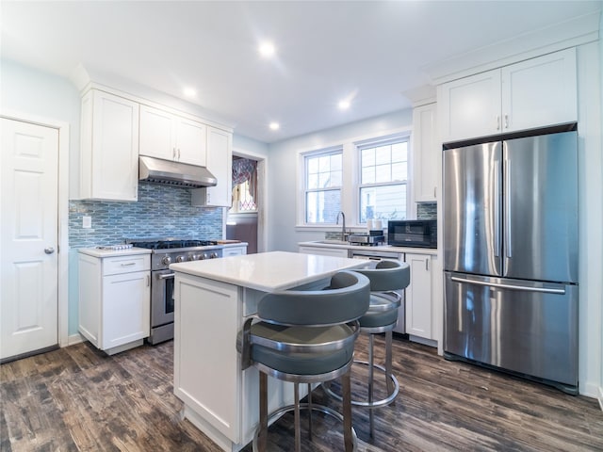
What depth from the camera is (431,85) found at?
2889 mm

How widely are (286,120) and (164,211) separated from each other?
2.04m

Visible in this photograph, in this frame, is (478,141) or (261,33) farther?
(478,141)

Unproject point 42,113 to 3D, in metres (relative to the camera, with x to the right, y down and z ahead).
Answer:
(-2.48, -1.08, 2.68)

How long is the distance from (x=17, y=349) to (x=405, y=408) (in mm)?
3325

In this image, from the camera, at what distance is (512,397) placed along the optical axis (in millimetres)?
1993

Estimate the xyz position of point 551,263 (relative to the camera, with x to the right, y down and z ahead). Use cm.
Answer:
(188, 28, 210)

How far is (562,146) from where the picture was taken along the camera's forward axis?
2.05m

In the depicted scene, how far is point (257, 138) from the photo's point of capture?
4.77m

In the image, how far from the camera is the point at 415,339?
2949 mm

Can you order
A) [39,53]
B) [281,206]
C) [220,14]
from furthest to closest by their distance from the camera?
[281,206] > [39,53] > [220,14]

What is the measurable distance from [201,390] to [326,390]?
2.88ft

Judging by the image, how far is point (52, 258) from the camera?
2742mm

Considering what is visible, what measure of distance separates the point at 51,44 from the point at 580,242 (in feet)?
14.5

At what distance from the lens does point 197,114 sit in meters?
3.54

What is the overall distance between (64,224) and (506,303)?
13.5ft

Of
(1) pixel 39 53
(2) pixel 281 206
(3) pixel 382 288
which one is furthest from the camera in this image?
(2) pixel 281 206

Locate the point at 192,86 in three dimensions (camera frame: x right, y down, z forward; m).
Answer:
(-1.15, -1.48, 2.95)

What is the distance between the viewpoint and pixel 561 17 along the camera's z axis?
6.48 feet

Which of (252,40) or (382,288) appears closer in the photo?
(382,288)

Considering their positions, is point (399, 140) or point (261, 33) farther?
point (399, 140)

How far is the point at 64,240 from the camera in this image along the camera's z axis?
110 inches

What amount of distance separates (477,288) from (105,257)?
10.8 ft
